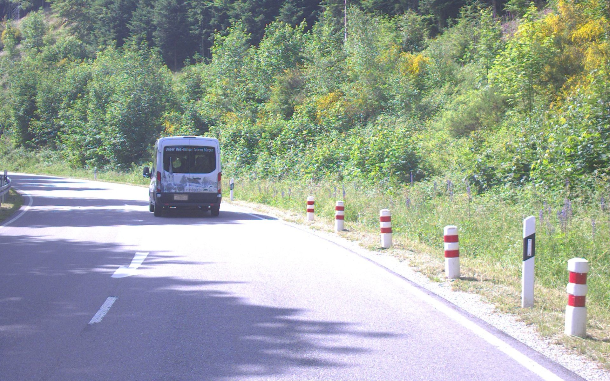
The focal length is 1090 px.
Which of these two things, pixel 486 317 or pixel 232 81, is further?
pixel 232 81

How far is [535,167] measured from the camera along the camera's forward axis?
80.9 feet

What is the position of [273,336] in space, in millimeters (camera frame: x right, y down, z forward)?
(-274, 1379, 10056)

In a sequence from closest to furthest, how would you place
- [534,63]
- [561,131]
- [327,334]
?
[327,334] → [561,131] → [534,63]

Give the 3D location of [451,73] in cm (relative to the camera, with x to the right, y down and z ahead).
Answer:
(747, -566, 5484)

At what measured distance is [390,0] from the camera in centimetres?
7940

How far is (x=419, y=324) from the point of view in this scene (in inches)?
427

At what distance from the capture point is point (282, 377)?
8.03 metres

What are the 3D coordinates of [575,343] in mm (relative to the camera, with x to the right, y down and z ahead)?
(2384, 1361, 9505)

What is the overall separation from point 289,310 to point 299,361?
125 inches

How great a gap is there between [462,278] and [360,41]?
5505 centimetres

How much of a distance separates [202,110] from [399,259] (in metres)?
60.2

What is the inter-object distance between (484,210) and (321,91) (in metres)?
41.0

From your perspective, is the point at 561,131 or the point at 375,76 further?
the point at 375,76

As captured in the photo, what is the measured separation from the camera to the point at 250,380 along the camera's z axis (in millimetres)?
7986

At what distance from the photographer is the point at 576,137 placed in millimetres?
21948

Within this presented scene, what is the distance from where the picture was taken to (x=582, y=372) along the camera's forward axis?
850 cm

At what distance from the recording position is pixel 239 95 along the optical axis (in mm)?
74044

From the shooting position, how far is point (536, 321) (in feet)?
35.7

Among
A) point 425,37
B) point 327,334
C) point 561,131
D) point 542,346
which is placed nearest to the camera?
point 542,346

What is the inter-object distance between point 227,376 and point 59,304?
15.7ft

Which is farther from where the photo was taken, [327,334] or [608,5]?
[608,5]

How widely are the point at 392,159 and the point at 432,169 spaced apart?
2.62 metres
